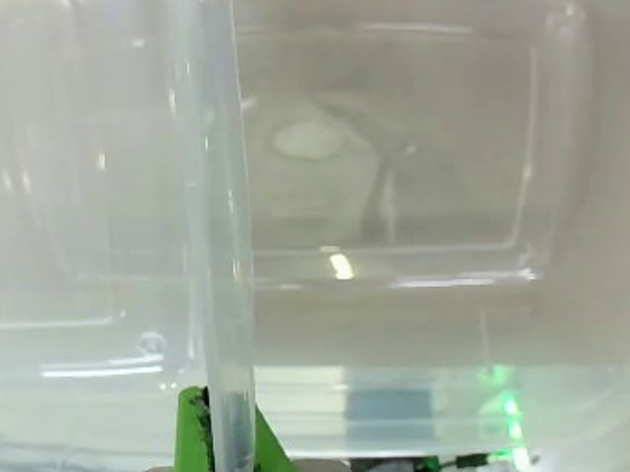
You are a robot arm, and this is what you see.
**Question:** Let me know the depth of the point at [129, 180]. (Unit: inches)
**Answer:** 10.7 inches.

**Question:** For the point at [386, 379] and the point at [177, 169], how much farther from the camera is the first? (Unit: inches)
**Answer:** 4.7 inches.

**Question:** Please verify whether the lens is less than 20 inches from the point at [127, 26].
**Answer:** Yes.

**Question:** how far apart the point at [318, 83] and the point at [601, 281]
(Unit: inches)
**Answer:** 7.8 inches.

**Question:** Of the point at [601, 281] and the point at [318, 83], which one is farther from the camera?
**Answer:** The point at [601, 281].

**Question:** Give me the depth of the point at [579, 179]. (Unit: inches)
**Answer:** 13.2 inches.

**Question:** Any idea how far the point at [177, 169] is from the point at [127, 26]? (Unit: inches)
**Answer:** 2.5 inches.

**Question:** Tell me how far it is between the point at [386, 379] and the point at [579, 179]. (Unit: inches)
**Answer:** 6.3 inches.

